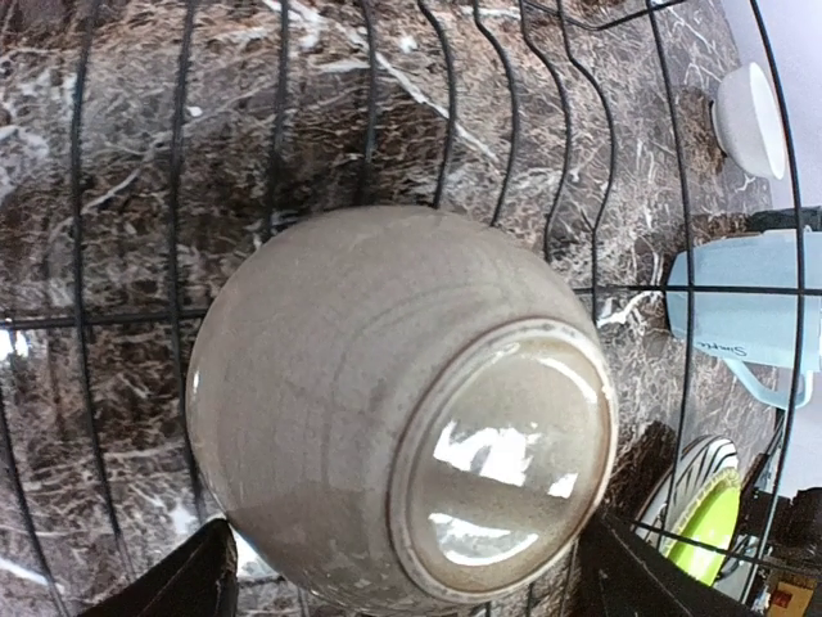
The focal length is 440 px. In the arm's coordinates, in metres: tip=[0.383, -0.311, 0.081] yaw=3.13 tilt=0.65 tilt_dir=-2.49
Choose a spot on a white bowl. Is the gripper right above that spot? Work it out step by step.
White bowl: at (746, 118)
Going straight down, the gripper lands at: (410, 544)
Error right in the picture ≈ 0.342 m
Error up in the picture ≈ 0.203 m
Picture right, in the arm's axes = (cos(yaw), sin(yaw)) = (cos(3.13), sin(3.13)) = (-1.000, 0.012)
Picture up, in the arm's axes = (-sin(yaw), cos(yaw)) = (-0.012, -1.000)
Move = error right · picture right + error up · picture up = 0.342 · (-1.000, 0.012) + 0.203 · (-0.012, -1.000) = (-0.344, -0.199) m
Goal = tip + move = (0.383, -0.311) + (-0.344, -0.199) = (0.039, -0.510) m
Distance to move = √((-0.344)² + (-0.199)²) = 0.397 m
Lined up (within 0.02 m)? 0.397 ≥ 0.02, so no
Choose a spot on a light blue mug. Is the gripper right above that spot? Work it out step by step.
Light blue mug: at (743, 328)
Going straight down, the gripper lands at: (410, 544)
Error right in the picture ≈ 0.224 m
Error up in the picture ≈ 0.037 m
Picture right, in the arm's axes = (cos(yaw), sin(yaw)) = (cos(3.13), sin(3.13)) = (-1.000, 0.012)
Picture up, in the arm's axes = (-sin(yaw), cos(yaw)) = (-0.012, -1.000)
Move = error right · picture right + error up · picture up = 0.224 · (-1.000, 0.012) + 0.037 · (-0.012, -1.000) = (-0.224, -0.034) m
Goal = tip + move = (0.383, -0.311) + (-0.224, -0.034) = (0.159, -0.345) m
Distance to move = √((-0.224)² + (-0.034)²) = 0.227 m
Lined up (within 0.02 m)? 0.227 ≥ 0.02, so no
